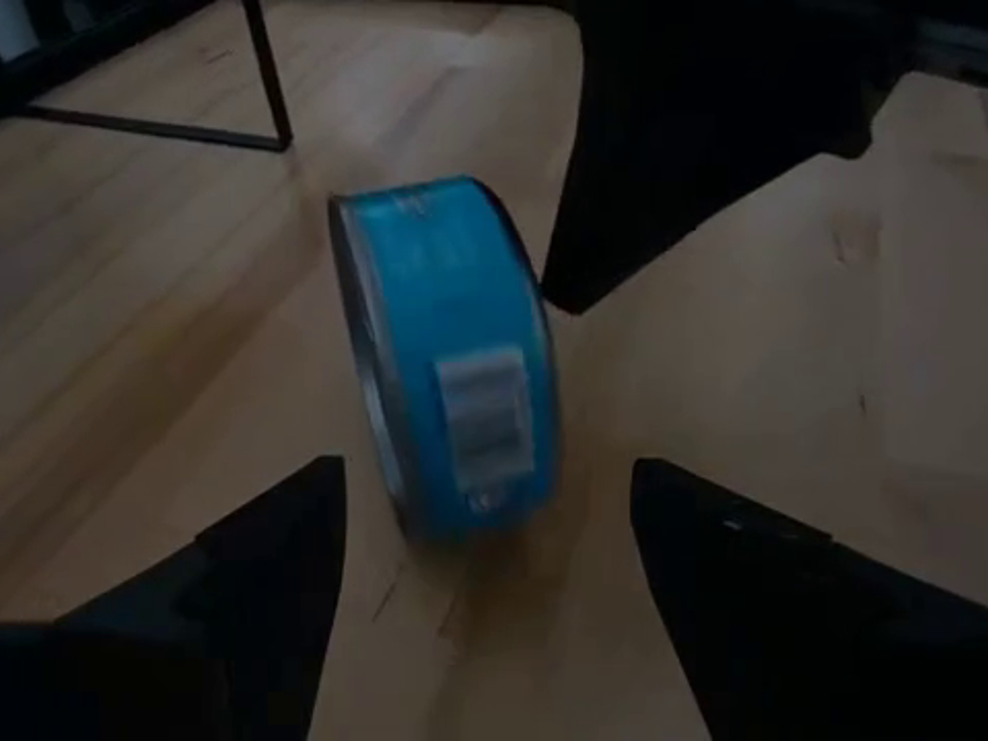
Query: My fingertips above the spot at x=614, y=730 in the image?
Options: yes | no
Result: yes
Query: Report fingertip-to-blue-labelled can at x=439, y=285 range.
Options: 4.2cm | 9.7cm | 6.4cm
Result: 4.2cm
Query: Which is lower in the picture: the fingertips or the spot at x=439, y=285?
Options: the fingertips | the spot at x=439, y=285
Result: the fingertips
